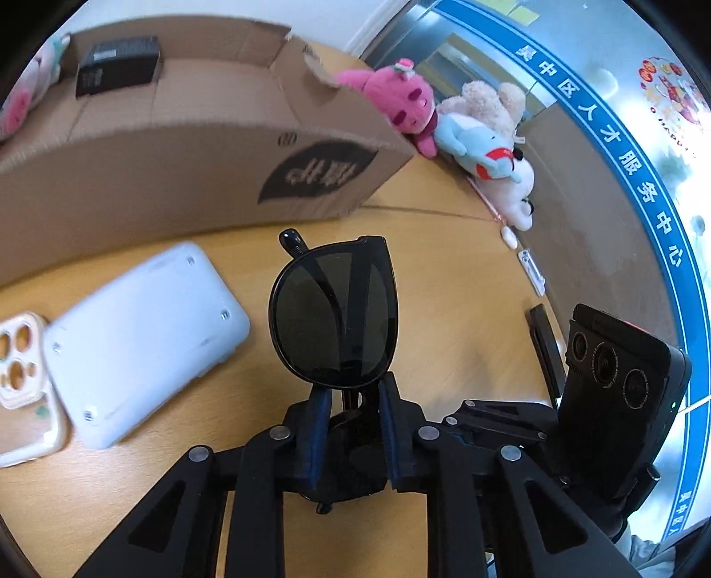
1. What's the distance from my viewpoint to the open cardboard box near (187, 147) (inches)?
3.3
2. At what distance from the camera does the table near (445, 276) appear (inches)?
11.5
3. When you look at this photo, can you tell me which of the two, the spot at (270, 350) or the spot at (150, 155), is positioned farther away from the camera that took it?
spot at (270, 350)
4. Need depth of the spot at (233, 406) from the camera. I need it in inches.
5.0
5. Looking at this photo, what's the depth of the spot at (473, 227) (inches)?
16.2
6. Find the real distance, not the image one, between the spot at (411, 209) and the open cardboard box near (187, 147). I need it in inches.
10.7
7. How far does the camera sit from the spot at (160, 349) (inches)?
3.8
